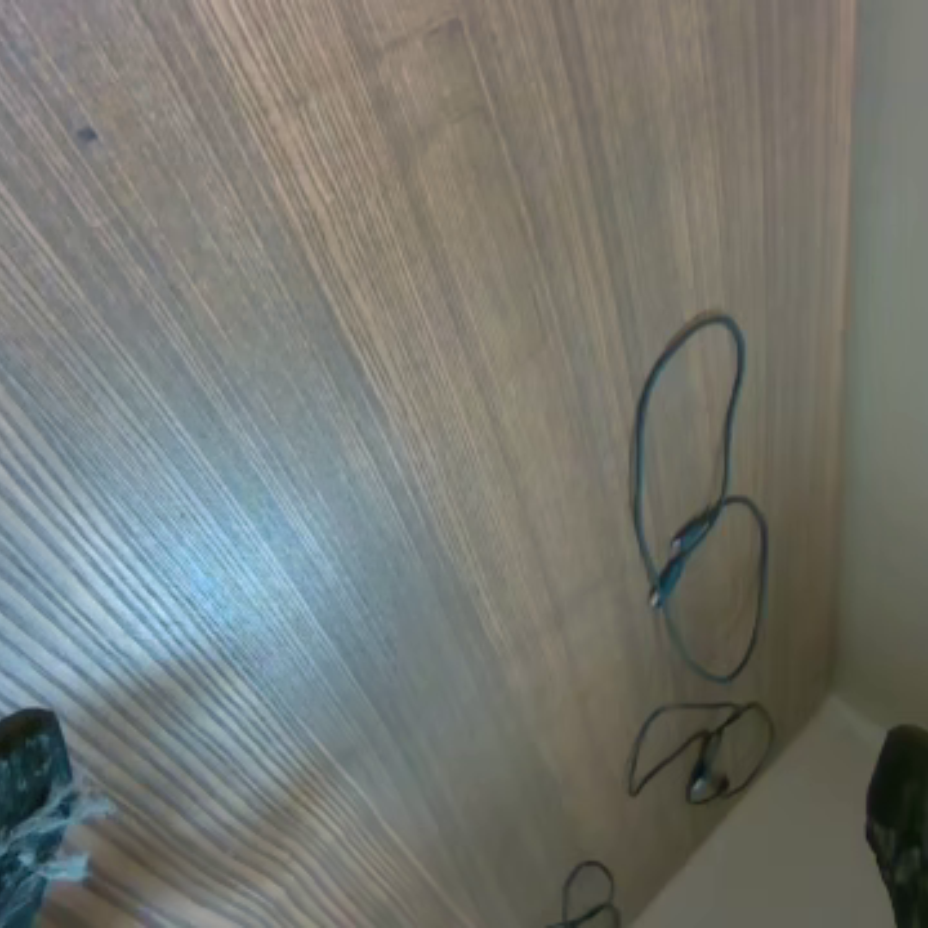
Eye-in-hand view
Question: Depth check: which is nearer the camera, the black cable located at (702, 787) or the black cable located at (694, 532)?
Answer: the black cable located at (694, 532)

